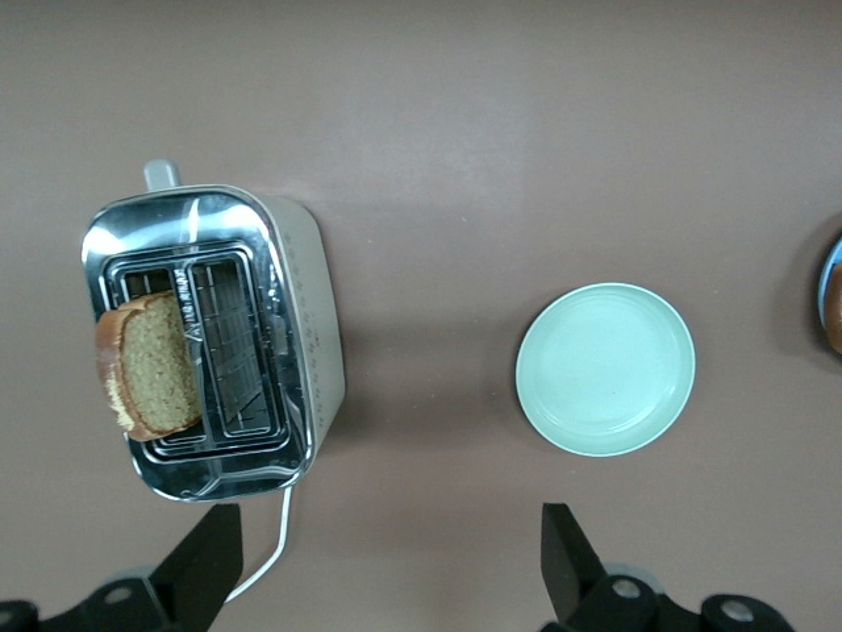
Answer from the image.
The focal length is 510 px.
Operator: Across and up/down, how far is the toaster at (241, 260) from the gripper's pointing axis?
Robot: 12.7 cm to the left, 8.9 cm up
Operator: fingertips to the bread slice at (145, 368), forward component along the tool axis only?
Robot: 20.8 cm
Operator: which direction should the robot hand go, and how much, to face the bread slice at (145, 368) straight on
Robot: 19.5 cm to the left, 1.0 cm up
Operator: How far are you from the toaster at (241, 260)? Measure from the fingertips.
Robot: 27.3 cm
